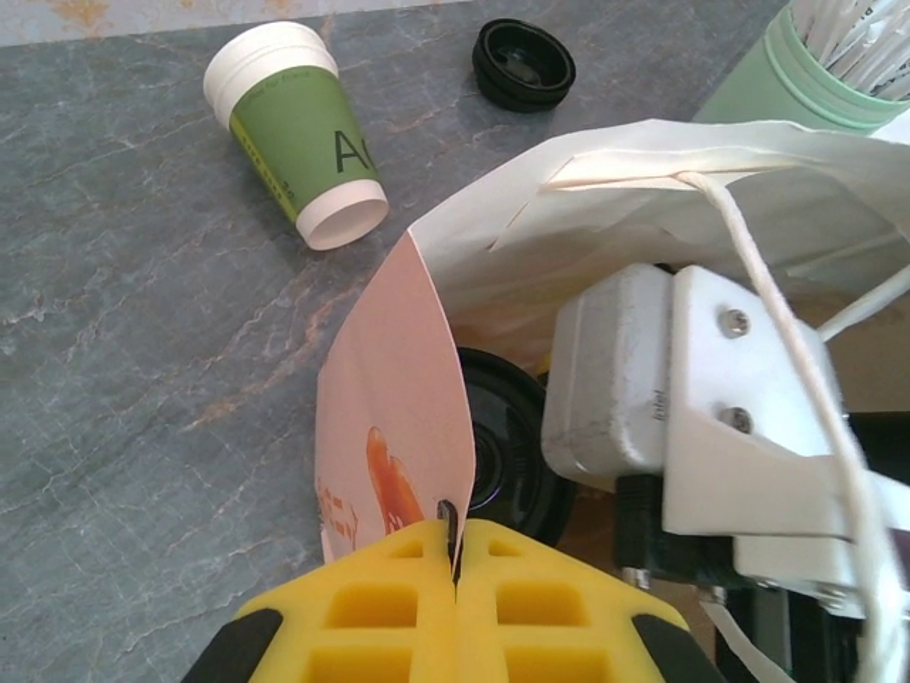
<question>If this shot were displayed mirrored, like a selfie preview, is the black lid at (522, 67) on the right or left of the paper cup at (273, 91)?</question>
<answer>left</answer>
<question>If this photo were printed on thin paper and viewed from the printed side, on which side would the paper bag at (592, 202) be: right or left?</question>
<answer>right</answer>
